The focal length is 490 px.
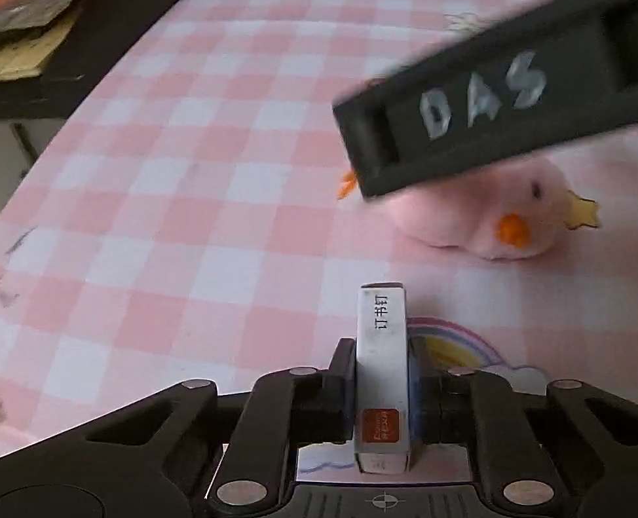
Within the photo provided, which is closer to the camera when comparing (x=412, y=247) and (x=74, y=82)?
(x=412, y=247)

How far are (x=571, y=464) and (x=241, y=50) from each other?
0.32 m

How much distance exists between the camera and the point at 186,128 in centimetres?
26.9

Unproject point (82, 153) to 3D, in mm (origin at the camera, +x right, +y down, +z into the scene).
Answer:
(-143, -60, 264)

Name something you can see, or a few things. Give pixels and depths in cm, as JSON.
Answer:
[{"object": "pink checked tablecloth", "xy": [202, 200], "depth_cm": 23.4}, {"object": "pink plush chick", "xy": [484, 216], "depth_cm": 17.7}, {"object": "small white staple box", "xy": [382, 357], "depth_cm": 13.1}]

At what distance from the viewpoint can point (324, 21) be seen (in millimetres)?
339

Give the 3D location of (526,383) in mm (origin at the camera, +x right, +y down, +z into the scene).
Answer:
(76, 48, 168)

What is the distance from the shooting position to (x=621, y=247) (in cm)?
20.1

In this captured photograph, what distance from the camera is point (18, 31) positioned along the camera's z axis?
1.103ft

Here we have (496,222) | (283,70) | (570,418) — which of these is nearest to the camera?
(570,418)

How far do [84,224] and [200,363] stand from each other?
0.342 feet

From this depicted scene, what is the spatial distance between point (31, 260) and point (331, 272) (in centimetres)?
15.3

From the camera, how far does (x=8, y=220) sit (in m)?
0.24

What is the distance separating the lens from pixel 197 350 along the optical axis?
186 millimetres

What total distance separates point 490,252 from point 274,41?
229 mm

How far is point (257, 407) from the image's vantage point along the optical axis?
0.287 ft

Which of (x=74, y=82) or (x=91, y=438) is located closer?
(x=91, y=438)

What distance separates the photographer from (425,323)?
0.613 ft
